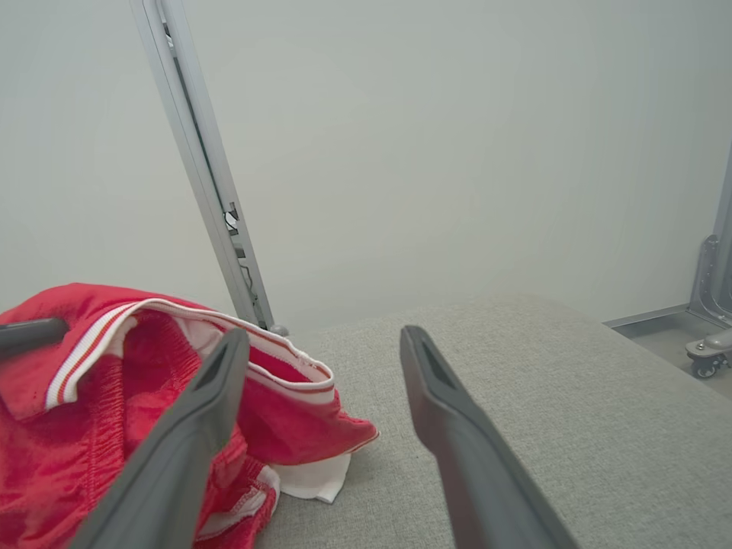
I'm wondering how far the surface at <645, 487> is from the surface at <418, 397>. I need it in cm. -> around 21 centimeters
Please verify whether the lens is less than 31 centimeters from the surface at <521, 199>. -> no
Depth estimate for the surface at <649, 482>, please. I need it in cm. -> around 22 centimeters
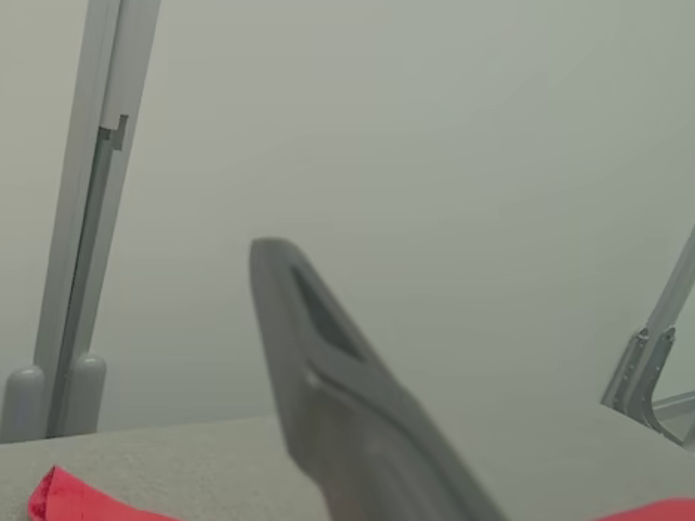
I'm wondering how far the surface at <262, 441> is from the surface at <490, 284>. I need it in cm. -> around 64 centimeters
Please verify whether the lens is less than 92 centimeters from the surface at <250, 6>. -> yes
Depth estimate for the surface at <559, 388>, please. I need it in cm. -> around 131 centimeters
